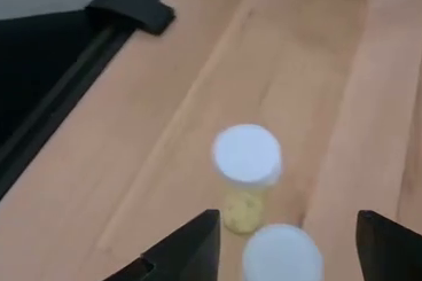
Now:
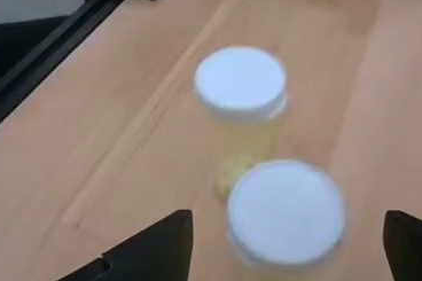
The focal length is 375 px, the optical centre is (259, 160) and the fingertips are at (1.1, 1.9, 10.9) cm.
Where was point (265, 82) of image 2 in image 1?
[265, 157]
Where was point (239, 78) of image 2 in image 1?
[246, 153]
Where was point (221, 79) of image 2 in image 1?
[233, 154]
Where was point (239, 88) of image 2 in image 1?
[246, 163]
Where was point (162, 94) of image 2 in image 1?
[171, 131]
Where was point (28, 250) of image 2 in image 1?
[72, 270]
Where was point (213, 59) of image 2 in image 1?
[227, 134]
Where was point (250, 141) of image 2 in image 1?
[252, 195]
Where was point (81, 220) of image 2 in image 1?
[114, 245]
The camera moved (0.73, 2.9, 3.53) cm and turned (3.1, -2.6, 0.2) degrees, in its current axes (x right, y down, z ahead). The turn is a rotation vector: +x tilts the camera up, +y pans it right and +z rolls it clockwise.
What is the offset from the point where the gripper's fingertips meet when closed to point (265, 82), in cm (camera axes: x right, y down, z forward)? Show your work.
In image 1: (265, 157)
Lens distortion: small
With the camera's turn undone = (265, 157) rotated by (-3.1, 2.6, -0.2) degrees = (282, 177)
Shift in y = 177 - 82 = 95 px
Pixels from centre = 177 - 160 = 17 px
Depth = (focal length · move down - pixels from centre · move ahead) / shift = (375 · 2.9 - 17 · 3.53) / 95 = (1087.5 - 60.01) / 95 = 1027.49 / 95 = 10.8 cm
Right of the camera = (x - centre x) · depth / focal length = (265 - 259) · 10.8 / 375 = 0.2 cm
Down from the camera = (y - centre y) · depth / focal length = (82 - 160) · 10.8 / 375 = -2.2 cm
Offset = (right, down, depth) - fingertips = (0.2, -2.2, 10.8) - (1.1, 1.9, 10.9) = (-0.9, -4.1, -0.1) cm
Between the fingers? no
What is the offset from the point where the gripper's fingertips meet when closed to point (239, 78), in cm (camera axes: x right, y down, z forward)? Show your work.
In image 1: (246, 153)
Lens distortion: small
With the camera's turn undone = (246, 153) rotated by (-3.1, 2.6, -0.2) degrees = (263, 173)
Shift in y = 173 - 78 = 95 px
Pixels from centre = 173 - 160 = 13 px
Depth = (focal length · move down - pixels from centre · move ahead) / shift = (375 · 2.9 - 13 · 3.53) / 95 = (1087.5 - 45.89) / 95 = 1041.61 / 95 = 11.0 cm
Right of the camera = (x - centre x) · depth / focal length = (239 - 259) · 11.0 / 375 = -0.6 cm
Down from the camera = (y - centre y) · depth / focal length = (78 - 160) · 11.0 / 375 = -2.4 cm
Offset = (right, down, depth) - fingertips = (-0.6, -2.4, 11.0) - (1.1, 1.9, 10.9) = (-1.7, -4.3, 0.1) cm
Between the fingers? no
